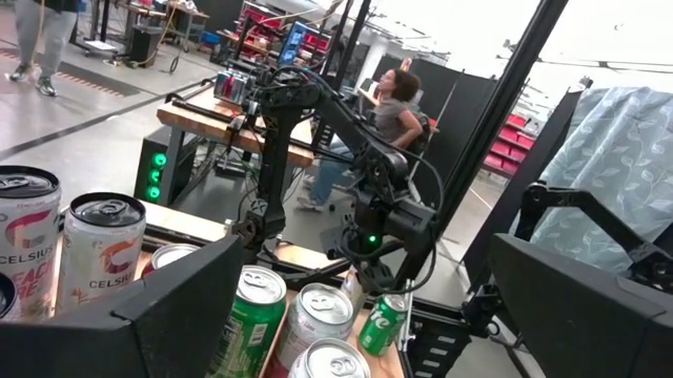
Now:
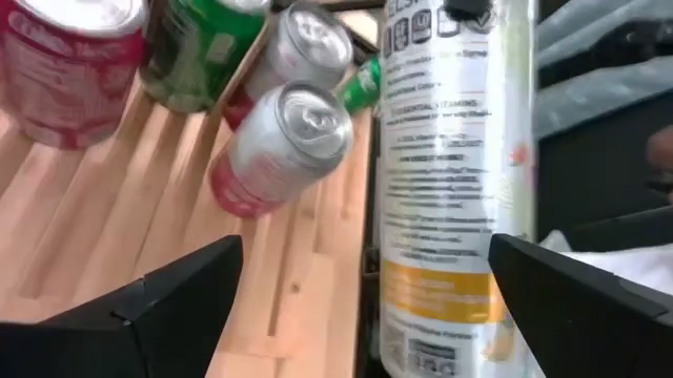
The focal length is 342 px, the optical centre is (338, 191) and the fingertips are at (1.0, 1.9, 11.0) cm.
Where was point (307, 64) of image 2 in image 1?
[322, 325]
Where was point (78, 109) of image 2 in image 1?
out of view
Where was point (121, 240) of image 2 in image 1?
out of view
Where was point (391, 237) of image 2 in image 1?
out of view
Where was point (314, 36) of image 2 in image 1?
[322, 304]
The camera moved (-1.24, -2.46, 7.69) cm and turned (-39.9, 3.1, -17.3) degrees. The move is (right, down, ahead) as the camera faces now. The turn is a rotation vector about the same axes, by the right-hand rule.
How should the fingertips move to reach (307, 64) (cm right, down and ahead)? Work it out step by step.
Match in image 1: (322, 325)
Lens distortion: small
Corrected for the turn = (322, 325) rotated by (39.9, -3.1, 17.3) degrees = (301, 66)
Shift in x = 301 - 307 = -6 px, too small to triangulate
Estimated depth ≈ 22.5 cm
Right of the camera = (x - centre x) * depth / focal length = (307 - 338) * 22.5 / 342 = -2.0 cm
Down from the camera = (y - centre y) * depth / focal length = (64 - 191) * 22.5 / 342 = -8.4 cm
Offset = (right, down, depth) - fingertips = (-2.0, -8.4, 22.5) - (1.0, 1.9, 11.0) = (-3.0, -10.3, 11.5) cm
Would closing now pinch that exact spot? no
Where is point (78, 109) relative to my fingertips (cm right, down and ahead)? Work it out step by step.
Match in image 1: out of view, so can't triangulate
Estimated depth ≈ 18.6 cm
Right of the camera ≈ -14.4 cm
Down from the camera ≈ -4.5 cm
Offset = (right, down, depth) - fingertips = (-14.4, -4.5, 18.6) - (1.0, 1.9, 11.0) = (-15.4, -6.4, 7.6) cm
Would closing now pinch that exact spot? no
